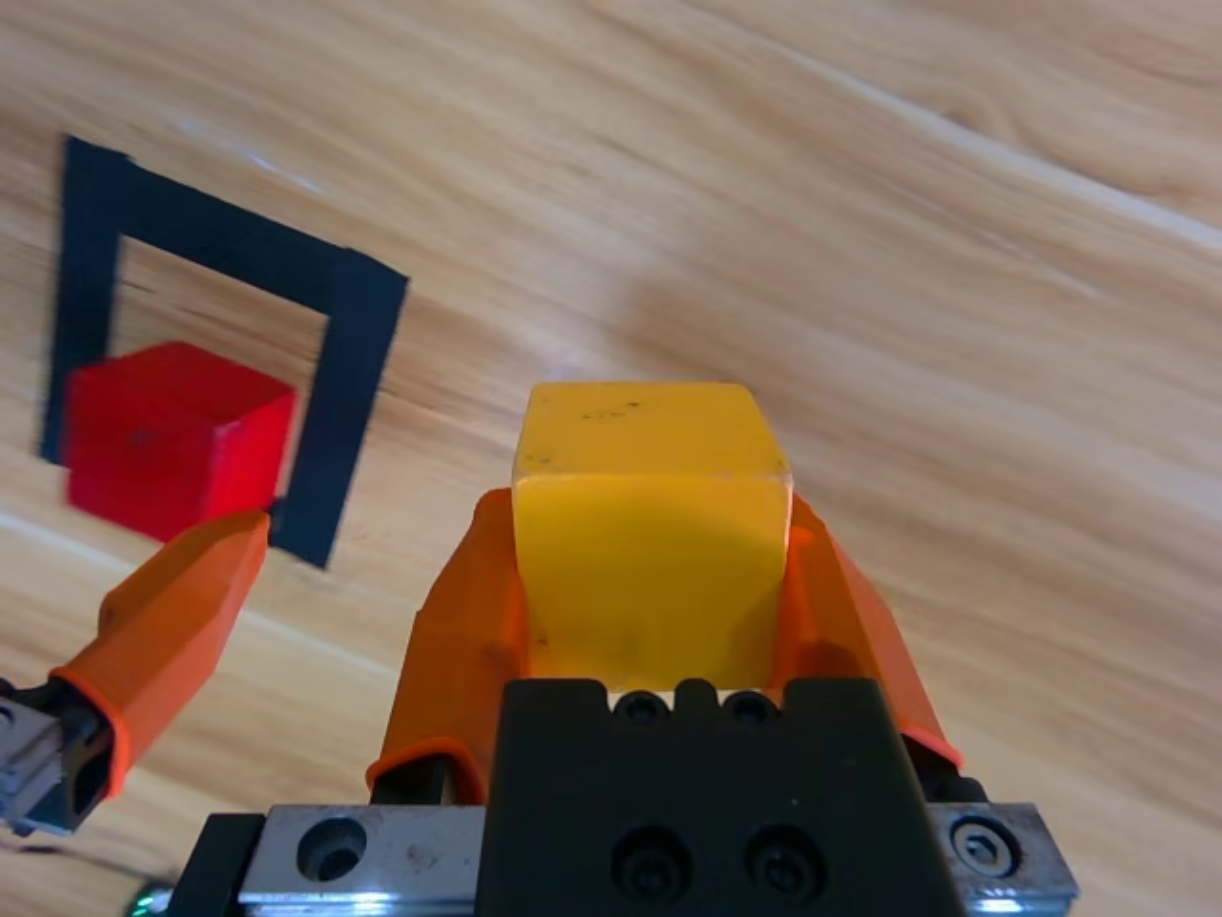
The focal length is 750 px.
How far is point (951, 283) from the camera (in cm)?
19.2
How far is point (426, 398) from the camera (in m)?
0.22
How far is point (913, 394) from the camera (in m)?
0.20
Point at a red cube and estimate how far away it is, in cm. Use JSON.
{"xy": [176, 428], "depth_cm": 18.8}
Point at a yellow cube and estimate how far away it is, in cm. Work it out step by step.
Pixel: (652, 486)
Edge pixels: (516, 535), (787, 535)
Apparent size = 787 - 516 = 271 px
Physical size ~ 4.2 cm
Depth = focal length * physical size / apparent size = 750 * 4.2 / 271 = 11.6 cm
